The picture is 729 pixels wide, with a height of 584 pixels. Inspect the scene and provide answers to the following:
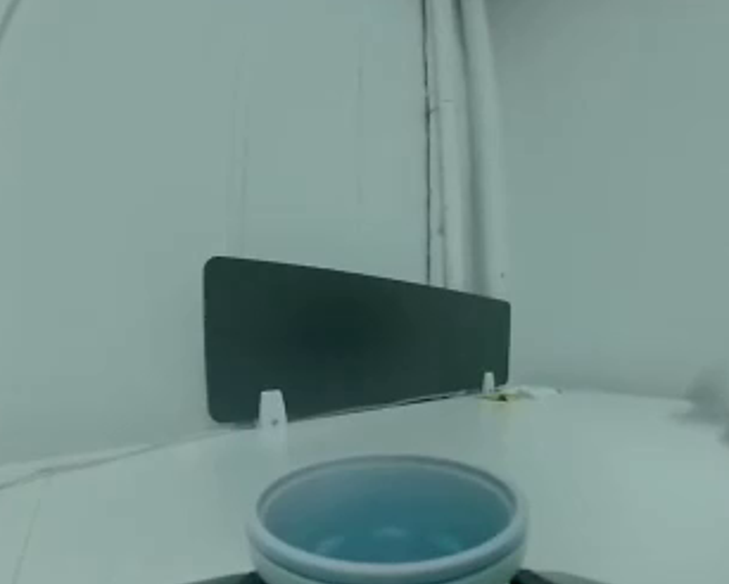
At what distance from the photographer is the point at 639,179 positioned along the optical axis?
90.6cm

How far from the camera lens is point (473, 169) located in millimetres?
1145

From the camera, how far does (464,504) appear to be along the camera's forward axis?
8.3 centimetres

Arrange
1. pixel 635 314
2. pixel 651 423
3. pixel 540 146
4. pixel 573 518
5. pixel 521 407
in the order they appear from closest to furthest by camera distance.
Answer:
pixel 573 518 < pixel 651 423 < pixel 521 407 < pixel 635 314 < pixel 540 146

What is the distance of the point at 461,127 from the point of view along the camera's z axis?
1.134 meters

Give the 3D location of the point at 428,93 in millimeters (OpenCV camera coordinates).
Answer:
(175, -593, 1057)

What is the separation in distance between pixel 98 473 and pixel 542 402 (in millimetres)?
804

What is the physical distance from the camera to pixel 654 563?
12.7 cm

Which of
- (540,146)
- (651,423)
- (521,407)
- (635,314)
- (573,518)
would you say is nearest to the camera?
(573,518)

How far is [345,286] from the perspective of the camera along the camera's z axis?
0.633m

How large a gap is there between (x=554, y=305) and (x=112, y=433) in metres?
1.118

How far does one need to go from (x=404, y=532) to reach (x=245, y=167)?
0.716 meters

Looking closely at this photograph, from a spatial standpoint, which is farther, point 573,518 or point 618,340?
point 618,340

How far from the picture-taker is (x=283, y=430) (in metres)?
0.496

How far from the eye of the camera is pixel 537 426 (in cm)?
49.7

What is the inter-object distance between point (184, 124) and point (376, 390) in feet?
1.945

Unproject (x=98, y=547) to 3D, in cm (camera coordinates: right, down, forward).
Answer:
(-18.6, 15.4, 17.3)

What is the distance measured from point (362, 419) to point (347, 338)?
142 mm

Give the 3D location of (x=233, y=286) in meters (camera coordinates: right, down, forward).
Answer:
(-0.184, -0.013, 0.514)

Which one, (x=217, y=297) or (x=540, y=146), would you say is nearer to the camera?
(x=217, y=297)

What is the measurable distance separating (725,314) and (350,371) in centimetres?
97.4

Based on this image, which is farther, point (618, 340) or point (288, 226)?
point (618, 340)

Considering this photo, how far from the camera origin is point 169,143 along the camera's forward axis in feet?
1.977
